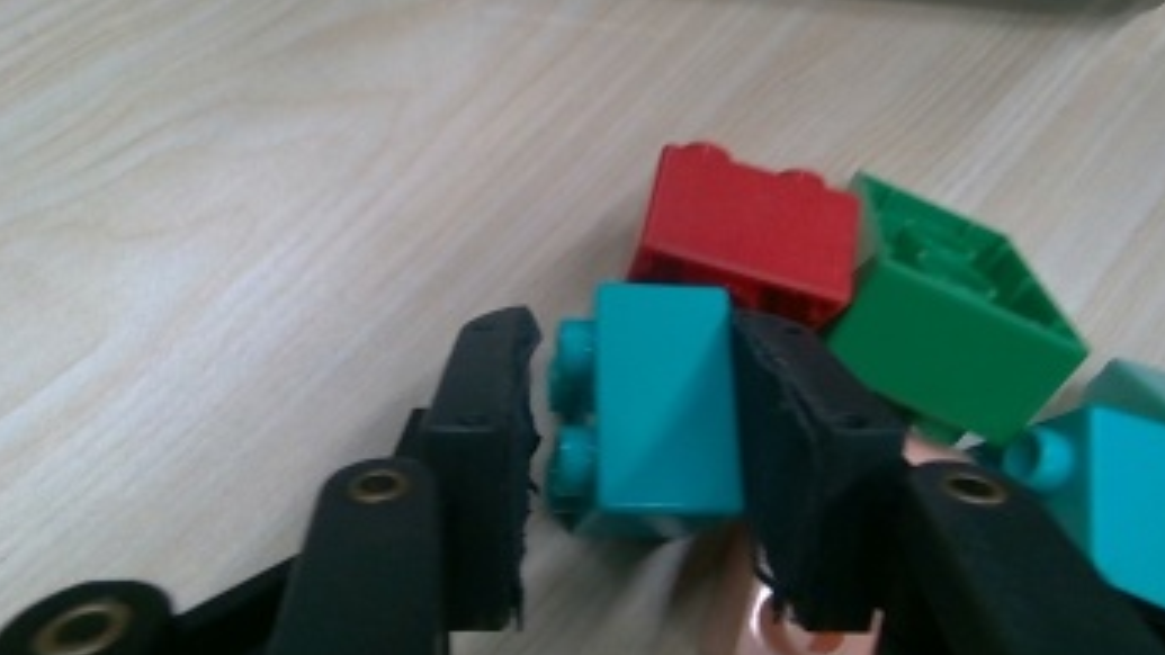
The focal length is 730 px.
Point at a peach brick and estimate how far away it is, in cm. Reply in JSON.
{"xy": [795, 646], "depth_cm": 9.8}
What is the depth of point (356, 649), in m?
0.052
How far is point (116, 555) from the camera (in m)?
0.112
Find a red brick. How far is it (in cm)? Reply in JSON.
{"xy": [751, 234], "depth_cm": 10.8}
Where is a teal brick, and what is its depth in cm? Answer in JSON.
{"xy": [650, 413], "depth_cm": 8.6}
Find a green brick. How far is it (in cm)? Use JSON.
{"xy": [947, 312], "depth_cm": 10.2}
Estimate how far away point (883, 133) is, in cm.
15.6
